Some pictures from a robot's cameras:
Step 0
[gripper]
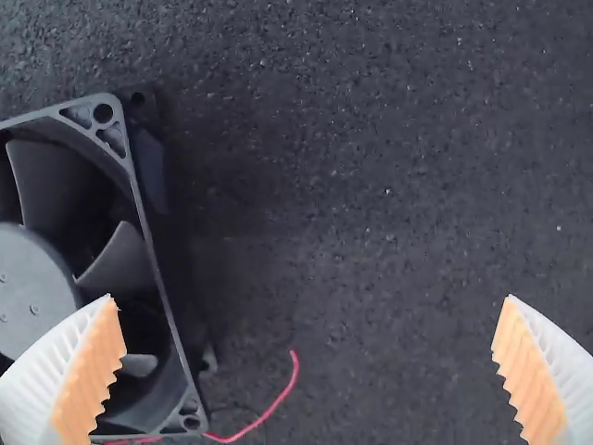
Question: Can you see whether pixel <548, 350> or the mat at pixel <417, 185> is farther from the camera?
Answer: mat at pixel <417, 185>

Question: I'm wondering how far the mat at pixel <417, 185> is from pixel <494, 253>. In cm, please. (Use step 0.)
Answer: 3.5

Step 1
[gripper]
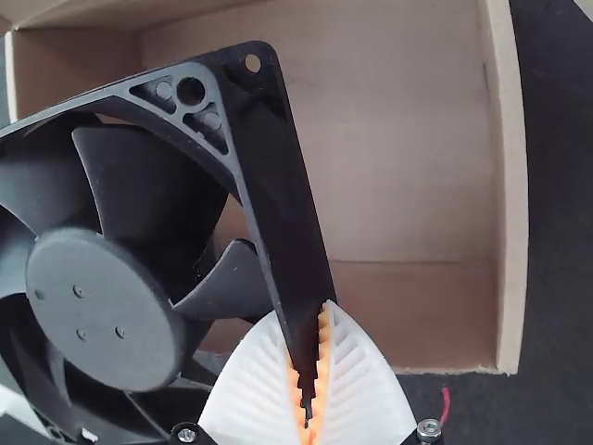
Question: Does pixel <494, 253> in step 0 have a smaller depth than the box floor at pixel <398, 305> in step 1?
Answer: yes

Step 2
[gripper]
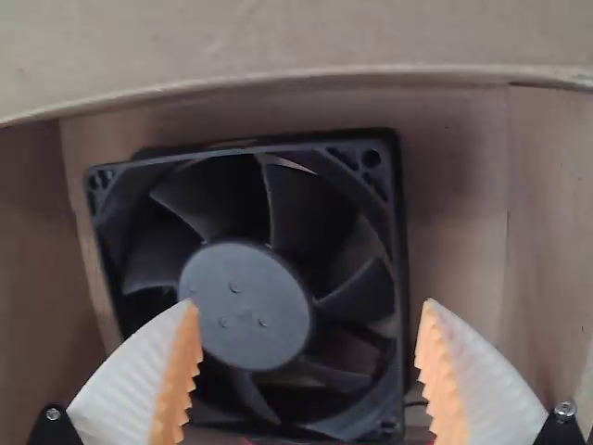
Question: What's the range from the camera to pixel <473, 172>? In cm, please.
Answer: 14.6

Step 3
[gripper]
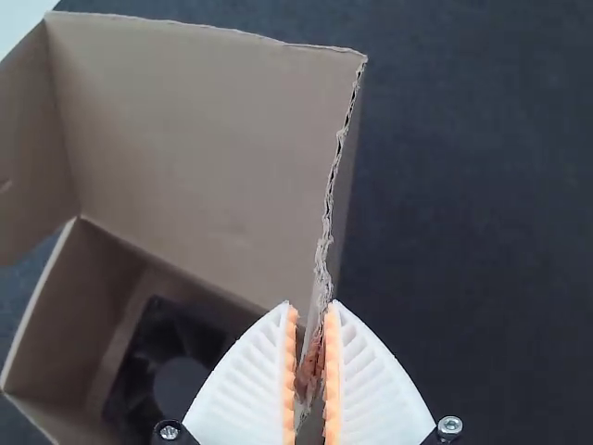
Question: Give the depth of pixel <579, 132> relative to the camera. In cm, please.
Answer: 32.5

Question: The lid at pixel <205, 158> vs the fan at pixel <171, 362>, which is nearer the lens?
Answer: lid

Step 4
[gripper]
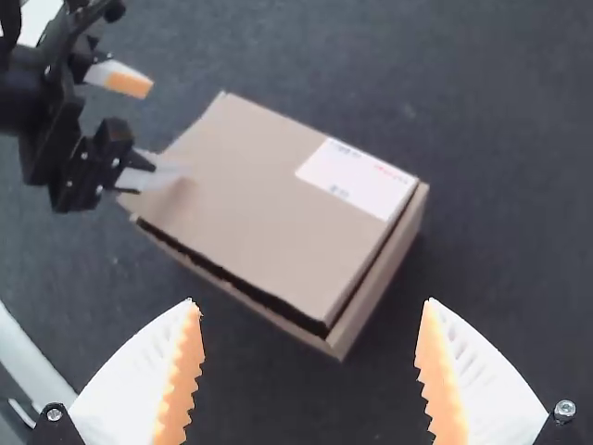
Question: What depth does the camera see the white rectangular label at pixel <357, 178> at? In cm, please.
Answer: 33.7

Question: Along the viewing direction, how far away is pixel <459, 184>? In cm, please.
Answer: 42.7

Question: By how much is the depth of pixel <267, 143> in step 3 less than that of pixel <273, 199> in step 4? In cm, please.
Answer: 14.7

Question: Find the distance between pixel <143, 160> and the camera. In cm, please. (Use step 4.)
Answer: 31.1

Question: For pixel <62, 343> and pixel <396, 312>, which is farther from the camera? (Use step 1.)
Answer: pixel <396, 312>

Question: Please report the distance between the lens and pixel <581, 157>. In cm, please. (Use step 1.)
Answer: 18.0

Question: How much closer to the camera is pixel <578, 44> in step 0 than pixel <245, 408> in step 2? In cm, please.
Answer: 3.6

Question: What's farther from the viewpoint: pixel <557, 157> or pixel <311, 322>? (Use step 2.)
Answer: pixel <311, 322>

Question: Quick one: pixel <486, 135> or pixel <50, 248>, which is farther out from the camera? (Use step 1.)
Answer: pixel <486, 135>

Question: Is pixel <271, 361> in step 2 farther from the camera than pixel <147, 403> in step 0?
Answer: yes

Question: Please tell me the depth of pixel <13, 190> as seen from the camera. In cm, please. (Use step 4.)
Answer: 49.7

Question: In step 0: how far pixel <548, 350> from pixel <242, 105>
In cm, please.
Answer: 9.9

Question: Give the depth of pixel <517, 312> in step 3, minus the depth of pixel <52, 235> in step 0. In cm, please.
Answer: 17.8

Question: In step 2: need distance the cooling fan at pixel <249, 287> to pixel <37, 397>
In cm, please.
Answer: 9.7

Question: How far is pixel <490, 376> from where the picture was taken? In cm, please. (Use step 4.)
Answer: 11.0

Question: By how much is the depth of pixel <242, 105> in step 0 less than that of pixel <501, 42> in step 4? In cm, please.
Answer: 34.8

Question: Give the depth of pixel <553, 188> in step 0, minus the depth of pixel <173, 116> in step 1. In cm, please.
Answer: 4.2

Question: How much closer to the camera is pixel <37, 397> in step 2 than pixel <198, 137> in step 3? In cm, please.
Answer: 4.5

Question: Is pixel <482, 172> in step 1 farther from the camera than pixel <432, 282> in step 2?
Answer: yes

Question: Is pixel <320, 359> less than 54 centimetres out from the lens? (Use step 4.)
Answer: yes

